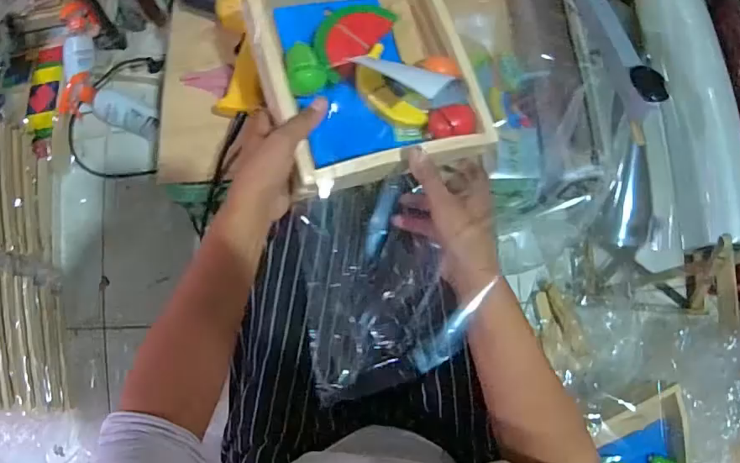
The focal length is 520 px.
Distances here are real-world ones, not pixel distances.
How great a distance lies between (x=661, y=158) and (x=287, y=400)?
71.9 centimetres

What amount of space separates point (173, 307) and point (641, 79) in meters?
0.473

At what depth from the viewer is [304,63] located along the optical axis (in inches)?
19.35

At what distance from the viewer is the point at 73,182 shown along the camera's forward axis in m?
0.934

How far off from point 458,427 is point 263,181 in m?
0.313

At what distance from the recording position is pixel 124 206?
37.87 inches

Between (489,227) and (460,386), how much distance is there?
0.582 feet

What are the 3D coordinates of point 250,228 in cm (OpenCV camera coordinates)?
(-10.0, -0.3, 42.7)

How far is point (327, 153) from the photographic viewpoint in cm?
51.4

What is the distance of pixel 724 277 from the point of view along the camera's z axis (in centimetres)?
67.5

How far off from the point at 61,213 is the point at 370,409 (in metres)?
0.775

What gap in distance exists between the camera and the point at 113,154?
0.957m

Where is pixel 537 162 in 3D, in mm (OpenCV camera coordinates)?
(223, -93, 661)

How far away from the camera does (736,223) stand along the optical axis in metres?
0.658

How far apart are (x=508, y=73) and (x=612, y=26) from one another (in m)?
0.186

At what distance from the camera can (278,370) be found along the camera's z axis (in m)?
0.512

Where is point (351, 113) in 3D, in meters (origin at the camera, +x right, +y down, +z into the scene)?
(-0.018, -0.120, 0.518)

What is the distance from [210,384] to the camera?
40.3 cm
